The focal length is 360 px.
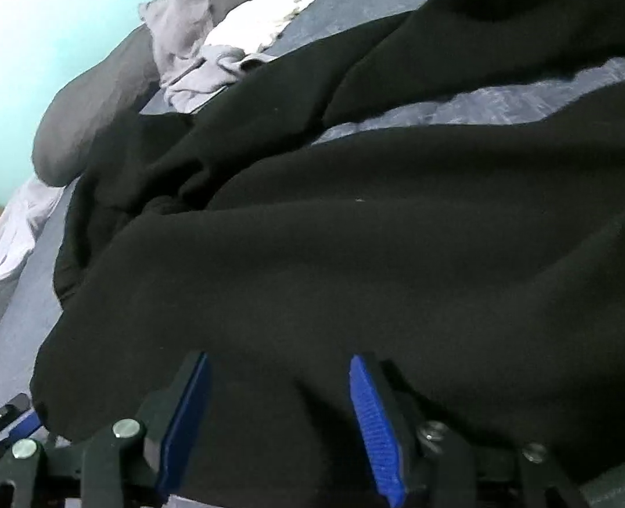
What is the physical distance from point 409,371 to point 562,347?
54mm

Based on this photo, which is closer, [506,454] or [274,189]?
[506,454]

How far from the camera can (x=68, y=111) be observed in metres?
0.86

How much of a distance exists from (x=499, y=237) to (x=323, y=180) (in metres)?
0.10

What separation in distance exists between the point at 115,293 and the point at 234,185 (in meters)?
0.11

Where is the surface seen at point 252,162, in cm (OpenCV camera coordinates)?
(-4.3, -6.7, 25.1)

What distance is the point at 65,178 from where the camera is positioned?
986 mm

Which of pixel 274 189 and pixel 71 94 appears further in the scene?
pixel 71 94

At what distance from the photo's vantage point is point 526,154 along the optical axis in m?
0.13

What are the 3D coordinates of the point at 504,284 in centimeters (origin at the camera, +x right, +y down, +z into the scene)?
(6.9, 1.0, 11.5)

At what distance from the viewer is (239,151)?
0.25 m

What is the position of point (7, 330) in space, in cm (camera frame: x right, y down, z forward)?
(-76.0, 18.4, 63.6)

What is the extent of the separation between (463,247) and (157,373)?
16.8 cm

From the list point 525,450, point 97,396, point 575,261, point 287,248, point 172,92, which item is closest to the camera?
point 525,450

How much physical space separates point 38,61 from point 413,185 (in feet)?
4.87

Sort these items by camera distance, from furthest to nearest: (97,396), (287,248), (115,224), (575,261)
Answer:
(115,224), (97,396), (287,248), (575,261)

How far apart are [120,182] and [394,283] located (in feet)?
0.85

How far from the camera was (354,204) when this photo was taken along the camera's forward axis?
157mm

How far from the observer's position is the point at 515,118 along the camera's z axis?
6.75 inches

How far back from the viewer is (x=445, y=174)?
0.496ft

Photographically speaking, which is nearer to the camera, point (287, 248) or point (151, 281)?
point (287, 248)

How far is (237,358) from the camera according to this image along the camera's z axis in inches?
6.21

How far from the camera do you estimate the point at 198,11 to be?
67.6 cm
